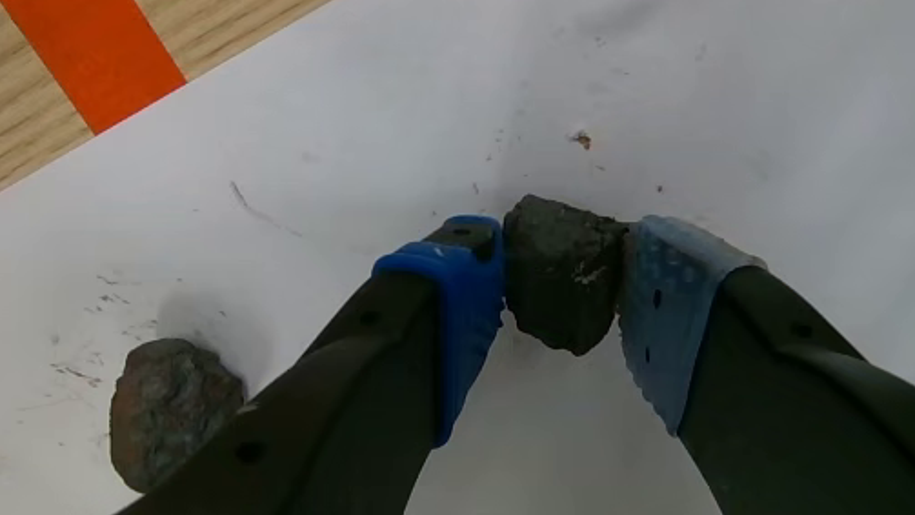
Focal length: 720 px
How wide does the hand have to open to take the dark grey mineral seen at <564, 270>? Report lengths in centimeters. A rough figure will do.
Approximately 2 centimeters.
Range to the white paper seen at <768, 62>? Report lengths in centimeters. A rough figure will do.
About 11 centimeters from the camera.
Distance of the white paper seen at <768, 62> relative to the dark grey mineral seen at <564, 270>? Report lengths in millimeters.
That's roughly 47 millimeters.
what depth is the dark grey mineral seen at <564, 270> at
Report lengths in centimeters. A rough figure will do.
Around 13 centimeters.
